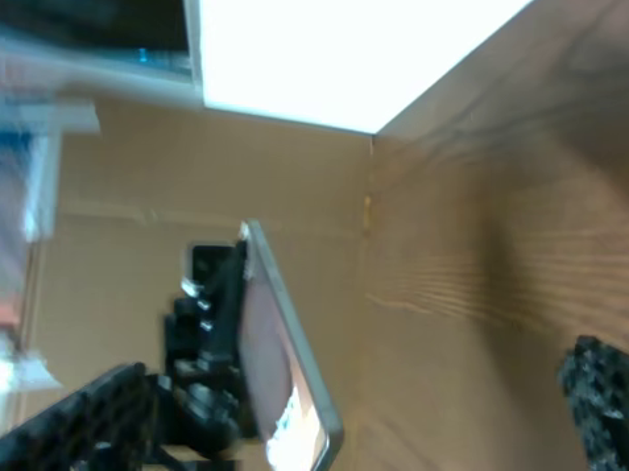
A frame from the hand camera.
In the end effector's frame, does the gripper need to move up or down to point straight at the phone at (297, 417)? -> Go down.
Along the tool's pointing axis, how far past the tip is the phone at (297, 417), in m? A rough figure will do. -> I'd say 0.07 meters.
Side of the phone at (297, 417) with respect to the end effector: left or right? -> Left!
